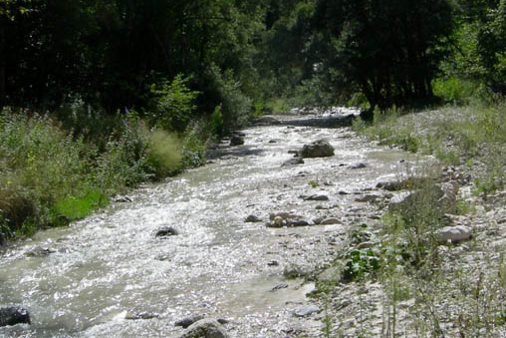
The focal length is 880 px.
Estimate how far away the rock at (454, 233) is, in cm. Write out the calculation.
Endpoints: (435, 237), (472, 232)
Real size ≈ 34.4 cm
Size in pixels = √((472 - 435)² + (237 - 232)²) = 37 px
Depth = focal length × real size / size in pixels = 880 × 34.4 / 37 = 818.2 cm
